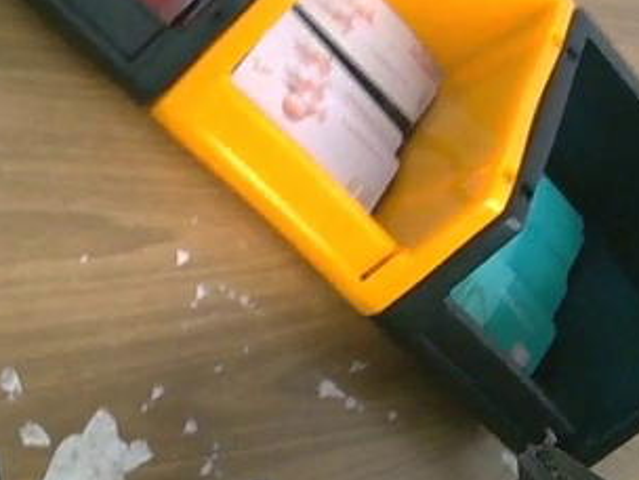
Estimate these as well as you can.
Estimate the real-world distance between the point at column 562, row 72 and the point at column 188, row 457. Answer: Roughly 22.8 centimeters.
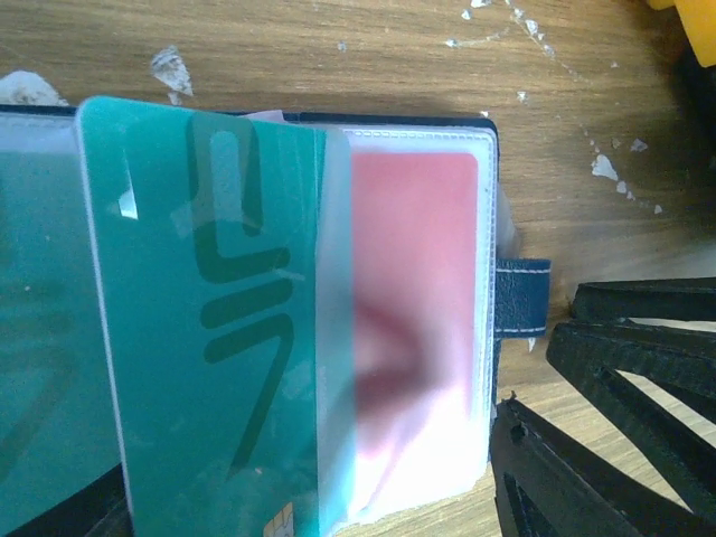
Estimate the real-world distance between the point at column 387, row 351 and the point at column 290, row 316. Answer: Roughly 3.1 centimeters.
